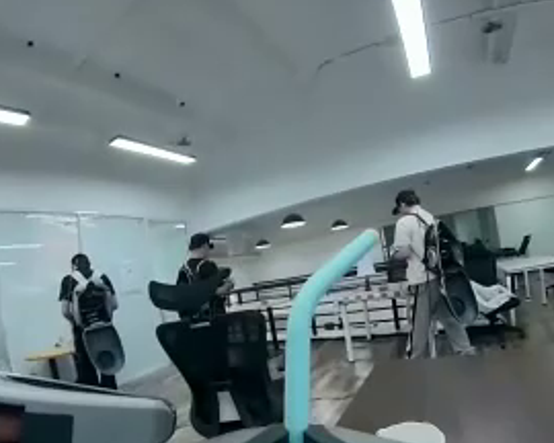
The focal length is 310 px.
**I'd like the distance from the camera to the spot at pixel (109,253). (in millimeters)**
3964 mm.

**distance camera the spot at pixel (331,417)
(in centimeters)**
188.0 cm.

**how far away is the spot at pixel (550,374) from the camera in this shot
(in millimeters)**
517 mm.

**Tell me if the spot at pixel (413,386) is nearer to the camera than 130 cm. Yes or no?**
Yes.

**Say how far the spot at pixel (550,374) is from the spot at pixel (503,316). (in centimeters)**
315.9 cm.

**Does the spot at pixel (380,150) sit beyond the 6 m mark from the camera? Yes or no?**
No.

